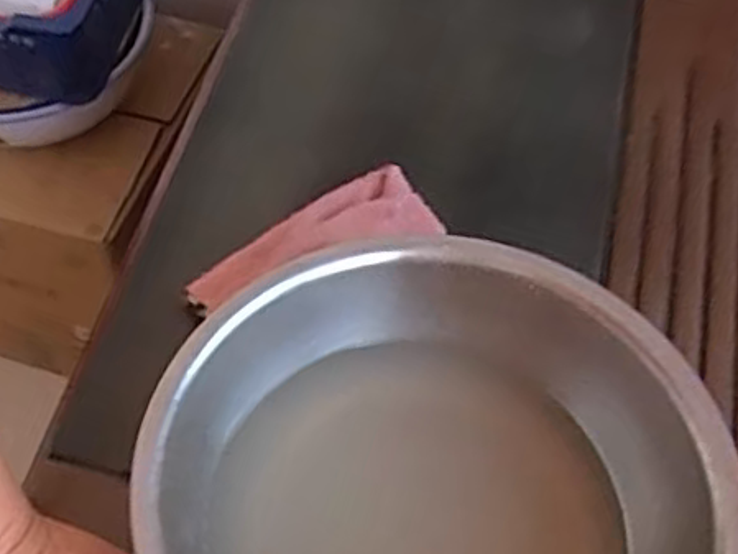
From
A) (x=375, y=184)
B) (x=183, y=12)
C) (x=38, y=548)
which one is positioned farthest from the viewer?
(x=183, y=12)

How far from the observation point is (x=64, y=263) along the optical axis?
112.1 cm

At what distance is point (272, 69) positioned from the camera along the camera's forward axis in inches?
27.08

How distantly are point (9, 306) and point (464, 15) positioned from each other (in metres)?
0.81

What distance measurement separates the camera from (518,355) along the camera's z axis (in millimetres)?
504

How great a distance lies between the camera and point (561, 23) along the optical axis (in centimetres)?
73.2

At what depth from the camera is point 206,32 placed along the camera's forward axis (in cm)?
125.6

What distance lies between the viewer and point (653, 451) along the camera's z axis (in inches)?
17.99

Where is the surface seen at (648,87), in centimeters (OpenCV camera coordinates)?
(19.6, -13.2, 69.8)

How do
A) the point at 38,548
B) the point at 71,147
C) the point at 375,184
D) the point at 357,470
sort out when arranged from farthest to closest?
the point at 71,147 → the point at 375,184 → the point at 357,470 → the point at 38,548

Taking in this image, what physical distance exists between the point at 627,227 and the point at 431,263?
0.22 metres

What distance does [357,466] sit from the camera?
49.4 cm

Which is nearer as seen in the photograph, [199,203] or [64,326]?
[199,203]

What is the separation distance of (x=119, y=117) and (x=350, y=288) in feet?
2.47

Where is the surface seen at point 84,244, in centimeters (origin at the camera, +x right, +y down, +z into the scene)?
(-33.0, -3.9, 106.1)

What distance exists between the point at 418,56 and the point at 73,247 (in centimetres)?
53.4

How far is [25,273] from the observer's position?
3.857 ft

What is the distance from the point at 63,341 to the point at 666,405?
102.5cm

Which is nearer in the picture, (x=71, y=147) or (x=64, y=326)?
(x=71, y=147)

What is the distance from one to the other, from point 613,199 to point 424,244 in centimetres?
23.0

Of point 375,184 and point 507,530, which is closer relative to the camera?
point 507,530

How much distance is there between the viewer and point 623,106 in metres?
0.69

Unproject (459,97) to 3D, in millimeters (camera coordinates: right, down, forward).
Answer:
(66, -132, 717)
